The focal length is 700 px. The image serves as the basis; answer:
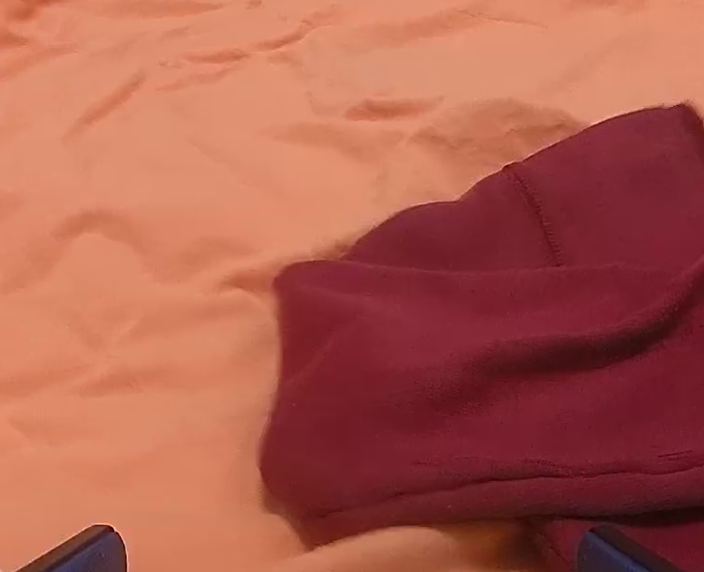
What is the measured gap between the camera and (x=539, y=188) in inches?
11.99

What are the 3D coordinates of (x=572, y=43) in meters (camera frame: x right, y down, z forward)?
(0.169, -0.191, 0.503)

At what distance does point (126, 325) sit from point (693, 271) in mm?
225

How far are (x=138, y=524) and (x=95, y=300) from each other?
0.135 metres

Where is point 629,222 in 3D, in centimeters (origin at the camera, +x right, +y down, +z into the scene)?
(11.7, -2.9, 28.0)

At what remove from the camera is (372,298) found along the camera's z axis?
0.861ft

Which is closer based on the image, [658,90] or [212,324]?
[212,324]

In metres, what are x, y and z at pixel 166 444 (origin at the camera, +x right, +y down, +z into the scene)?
(-0.062, 0.052, 0.225)

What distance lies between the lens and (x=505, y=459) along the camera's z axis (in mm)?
175

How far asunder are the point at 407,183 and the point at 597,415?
0.178m

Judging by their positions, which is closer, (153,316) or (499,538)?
(499,538)

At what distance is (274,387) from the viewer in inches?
9.83

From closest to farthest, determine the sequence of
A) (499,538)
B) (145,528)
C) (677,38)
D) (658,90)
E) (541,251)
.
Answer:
(499,538) → (145,528) → (541,251) → (658,90) → (677,38)

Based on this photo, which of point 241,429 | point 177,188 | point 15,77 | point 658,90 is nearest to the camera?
point 241,429

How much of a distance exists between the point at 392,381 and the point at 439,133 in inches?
7.16

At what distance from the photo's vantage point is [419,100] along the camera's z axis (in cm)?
38.4

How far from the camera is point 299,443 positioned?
0.195 meters

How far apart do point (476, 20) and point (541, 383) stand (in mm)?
444

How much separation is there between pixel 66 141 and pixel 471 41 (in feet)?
1.017

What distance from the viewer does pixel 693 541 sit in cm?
15.3

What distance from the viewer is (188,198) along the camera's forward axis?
1.157ft

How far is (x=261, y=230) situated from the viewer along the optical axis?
1.074 ft

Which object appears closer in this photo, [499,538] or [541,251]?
[499,538]
